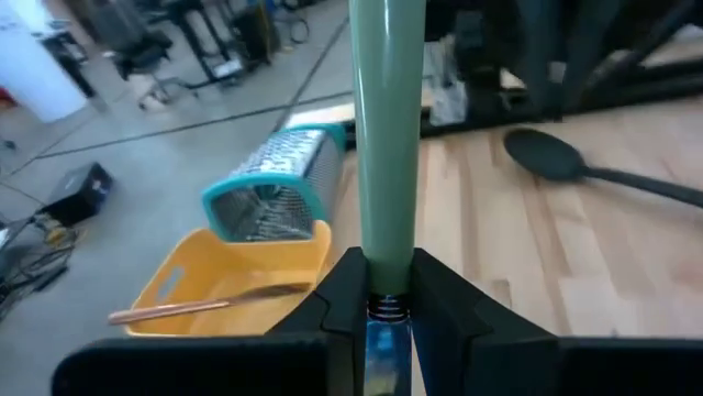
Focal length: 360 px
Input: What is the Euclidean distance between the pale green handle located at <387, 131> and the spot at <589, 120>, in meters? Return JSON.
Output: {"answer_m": 0.525}
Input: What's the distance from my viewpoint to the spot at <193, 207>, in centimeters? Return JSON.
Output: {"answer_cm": 238.8}
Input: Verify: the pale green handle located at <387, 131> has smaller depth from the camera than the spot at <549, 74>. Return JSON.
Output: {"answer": true}
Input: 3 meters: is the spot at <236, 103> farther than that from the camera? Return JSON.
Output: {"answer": true}
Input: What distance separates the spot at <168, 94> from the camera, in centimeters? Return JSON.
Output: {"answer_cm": 455.0}
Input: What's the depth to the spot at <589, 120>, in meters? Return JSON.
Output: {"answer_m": 0.491}
